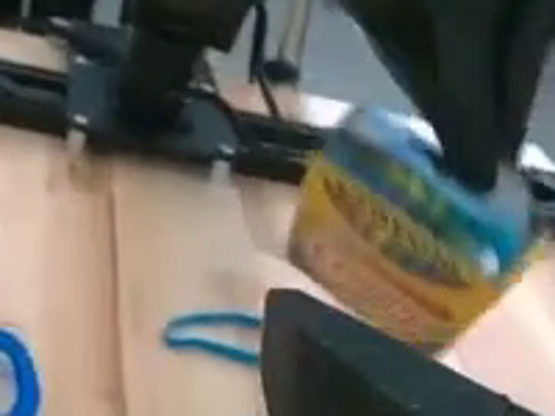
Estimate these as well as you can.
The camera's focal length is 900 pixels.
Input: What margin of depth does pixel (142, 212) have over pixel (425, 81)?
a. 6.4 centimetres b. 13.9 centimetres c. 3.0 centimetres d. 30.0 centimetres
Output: d
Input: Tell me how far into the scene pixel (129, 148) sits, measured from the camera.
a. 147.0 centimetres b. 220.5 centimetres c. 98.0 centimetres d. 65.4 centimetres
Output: d
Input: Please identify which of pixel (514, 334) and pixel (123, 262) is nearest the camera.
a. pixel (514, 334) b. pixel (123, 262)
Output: b
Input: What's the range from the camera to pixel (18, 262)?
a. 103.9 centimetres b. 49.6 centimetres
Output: b
